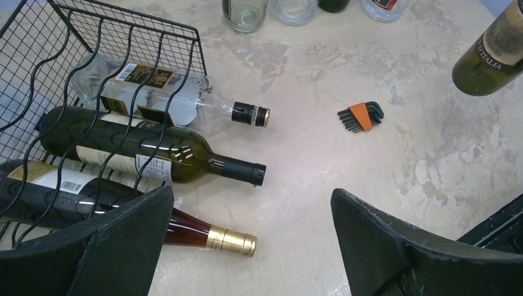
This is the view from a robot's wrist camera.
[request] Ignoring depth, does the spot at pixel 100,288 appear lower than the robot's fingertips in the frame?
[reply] Yes.
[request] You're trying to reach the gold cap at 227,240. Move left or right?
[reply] Left.
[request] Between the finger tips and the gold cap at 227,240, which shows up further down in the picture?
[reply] The gold cap at 227,240.
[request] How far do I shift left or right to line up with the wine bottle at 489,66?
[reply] 31.2cm to the right.
